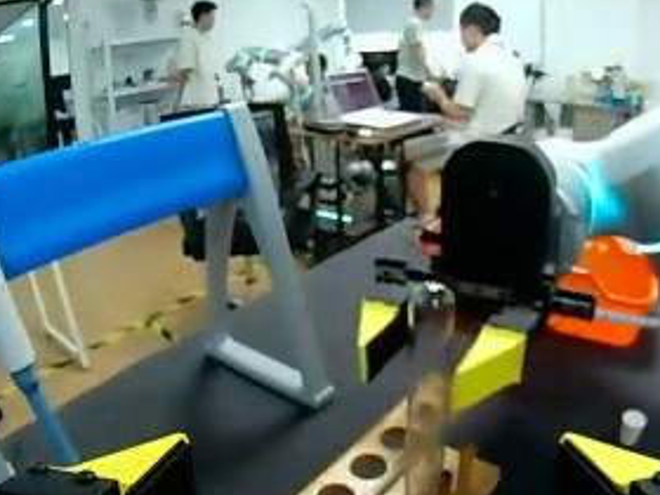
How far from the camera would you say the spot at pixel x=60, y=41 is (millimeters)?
4726 mm
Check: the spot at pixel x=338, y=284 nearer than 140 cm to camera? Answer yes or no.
yes
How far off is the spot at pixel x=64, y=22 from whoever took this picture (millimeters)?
4509 mm
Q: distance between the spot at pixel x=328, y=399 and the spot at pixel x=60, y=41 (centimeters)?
580.9 cm
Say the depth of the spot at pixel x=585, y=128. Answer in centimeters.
344.0 cm
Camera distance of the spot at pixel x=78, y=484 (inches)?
2.9 in
